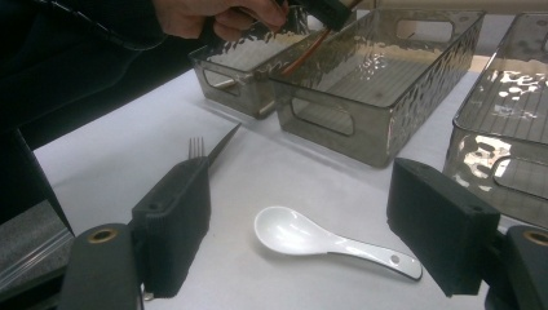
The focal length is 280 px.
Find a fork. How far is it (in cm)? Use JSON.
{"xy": [197, 149], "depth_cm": 38.5}
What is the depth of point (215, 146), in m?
0.378
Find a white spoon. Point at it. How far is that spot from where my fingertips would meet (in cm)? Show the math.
Where the fingertips would meet: at (295, 177), depth ≈ 11.2 cm
White spoon: at (288, 233), depth ≈ 24.9 cm
Forward = object depth − fingertip depth = 24.9 − 11.2 = 13.7 cm
Right of the fingertips ≈ 0.5 cm
Down from the fingertips ≈ 6.0 cm
Distance = √(forward² + right² + down²) = √(13.7² + 0.5² + 6.0²) = 15.0 cm
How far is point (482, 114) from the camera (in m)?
0.324
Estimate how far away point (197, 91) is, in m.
0.518
